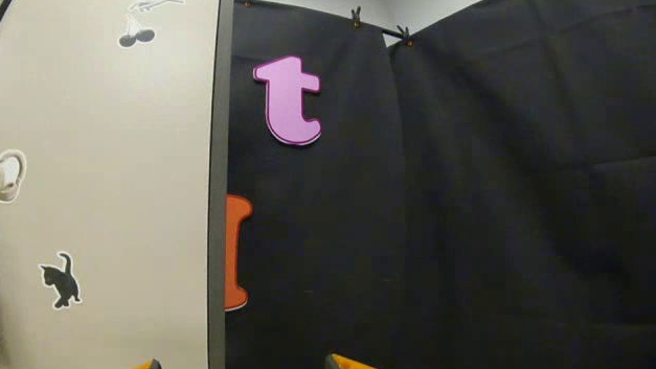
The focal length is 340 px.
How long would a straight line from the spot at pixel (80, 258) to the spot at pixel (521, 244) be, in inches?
approx 29.9 in
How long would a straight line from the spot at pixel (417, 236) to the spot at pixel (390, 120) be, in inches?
approx 13.9 in
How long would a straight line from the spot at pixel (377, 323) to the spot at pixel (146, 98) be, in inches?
approx 30.2 in
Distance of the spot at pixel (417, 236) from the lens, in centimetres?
Roughly 84.2 cm from the viewpoint.
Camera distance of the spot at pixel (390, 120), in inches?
Depth: 35.2 in.
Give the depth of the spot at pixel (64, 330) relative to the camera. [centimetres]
Close to 18.7 cm.
